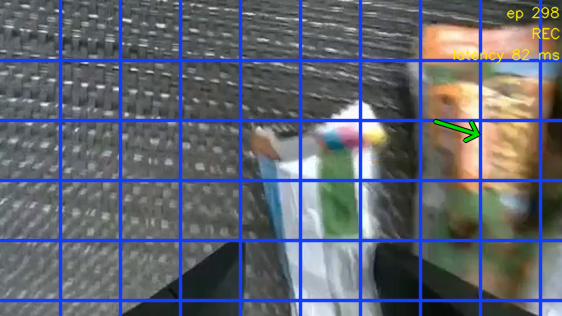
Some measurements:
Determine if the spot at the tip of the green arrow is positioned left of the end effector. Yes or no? no
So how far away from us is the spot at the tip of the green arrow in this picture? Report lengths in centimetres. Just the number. 11.3
